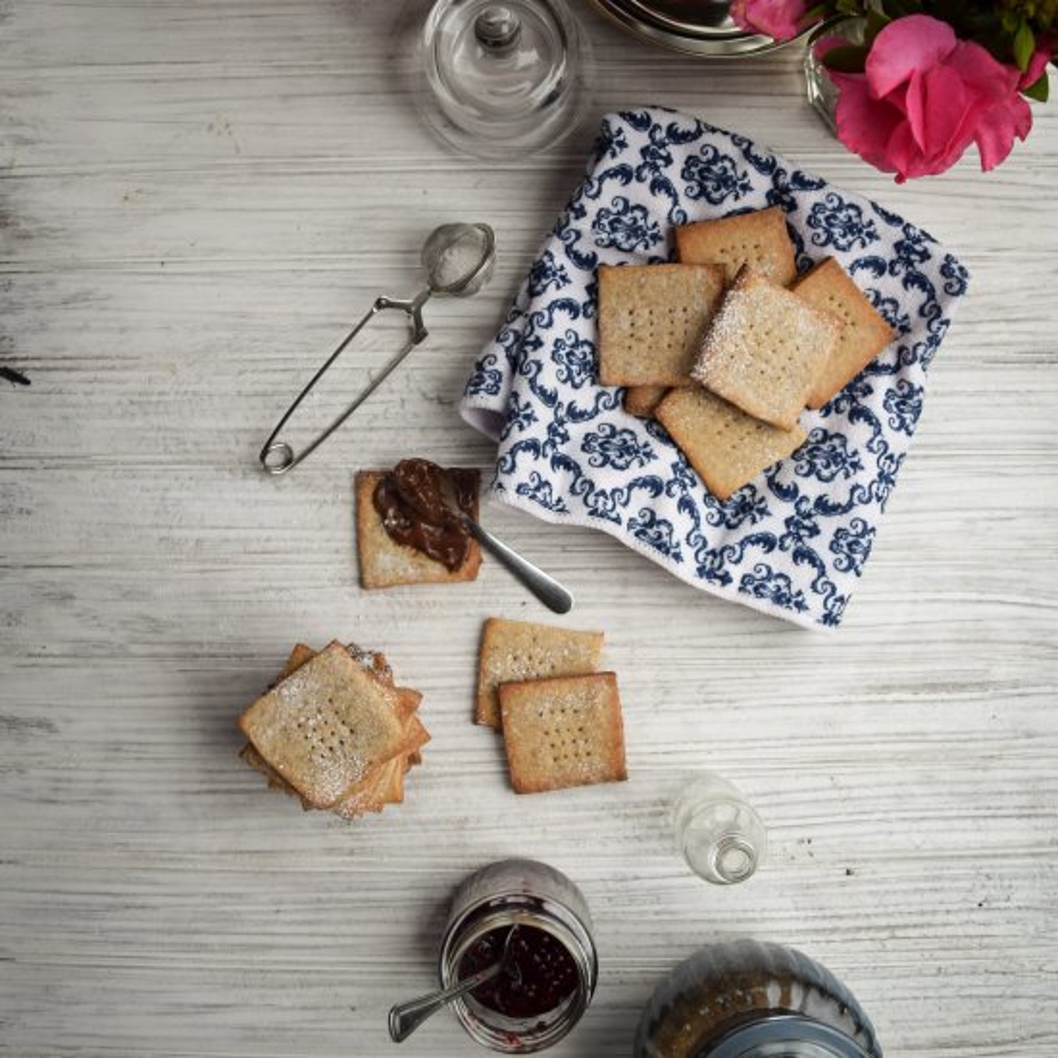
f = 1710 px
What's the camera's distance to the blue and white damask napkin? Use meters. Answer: 0.893 m
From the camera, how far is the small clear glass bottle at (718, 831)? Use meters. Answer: 0.898 m
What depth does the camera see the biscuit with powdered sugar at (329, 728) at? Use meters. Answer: 0.870 m
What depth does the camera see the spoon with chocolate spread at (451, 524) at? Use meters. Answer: 0.902 m
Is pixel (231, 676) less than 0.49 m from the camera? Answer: Nope
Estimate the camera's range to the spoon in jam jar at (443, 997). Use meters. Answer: 0.848 m
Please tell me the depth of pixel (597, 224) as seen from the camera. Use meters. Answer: 0.902 m
